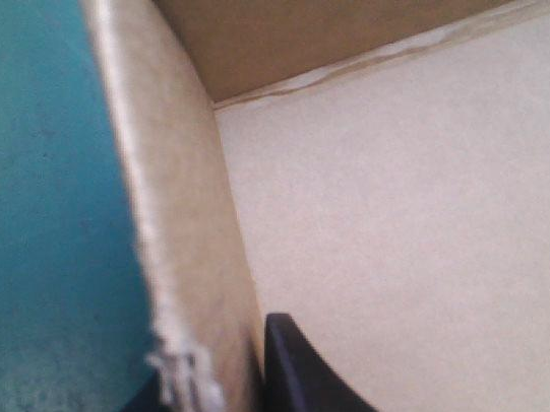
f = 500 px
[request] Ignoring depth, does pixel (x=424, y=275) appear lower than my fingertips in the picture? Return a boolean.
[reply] False
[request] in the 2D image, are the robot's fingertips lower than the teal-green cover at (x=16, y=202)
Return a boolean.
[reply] True
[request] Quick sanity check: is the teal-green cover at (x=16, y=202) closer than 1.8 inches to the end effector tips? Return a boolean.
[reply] False
